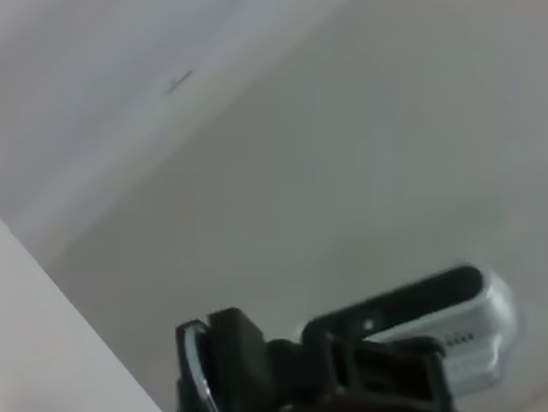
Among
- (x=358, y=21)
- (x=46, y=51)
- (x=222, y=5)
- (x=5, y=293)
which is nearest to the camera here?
(x=5, y=293)

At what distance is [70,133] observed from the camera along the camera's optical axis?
106.3 centimetres

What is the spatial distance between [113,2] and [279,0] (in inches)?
15.66

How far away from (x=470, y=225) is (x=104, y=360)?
92.3cm

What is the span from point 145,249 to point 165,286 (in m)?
0.064

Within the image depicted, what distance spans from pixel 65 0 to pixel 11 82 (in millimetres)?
97

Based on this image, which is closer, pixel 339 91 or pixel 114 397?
pixel 114 397

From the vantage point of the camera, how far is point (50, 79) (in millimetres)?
889

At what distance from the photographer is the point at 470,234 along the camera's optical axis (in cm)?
155.9

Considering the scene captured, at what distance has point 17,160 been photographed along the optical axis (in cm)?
101.8

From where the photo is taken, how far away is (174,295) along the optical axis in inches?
60.45

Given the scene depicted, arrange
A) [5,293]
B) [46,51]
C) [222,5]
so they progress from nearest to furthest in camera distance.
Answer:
[5,293], [46,51], [222,5]

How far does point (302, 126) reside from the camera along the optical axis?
1522 mm

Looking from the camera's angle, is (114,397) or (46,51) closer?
(114,397)

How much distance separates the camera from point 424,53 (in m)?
1.522

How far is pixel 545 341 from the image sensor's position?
1579 millimetres

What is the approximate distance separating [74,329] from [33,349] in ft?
0.281

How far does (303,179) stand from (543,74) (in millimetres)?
376

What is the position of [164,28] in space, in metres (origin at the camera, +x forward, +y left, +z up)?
(0.993, 0.103, 0.167)

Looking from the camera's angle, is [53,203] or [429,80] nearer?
[53,203]

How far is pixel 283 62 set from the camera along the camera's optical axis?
1.505m

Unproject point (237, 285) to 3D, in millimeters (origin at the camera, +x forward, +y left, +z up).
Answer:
(1540, 55, -118)

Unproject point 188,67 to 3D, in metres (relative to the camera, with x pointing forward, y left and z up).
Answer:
(1.171, 0.096, 0.154)
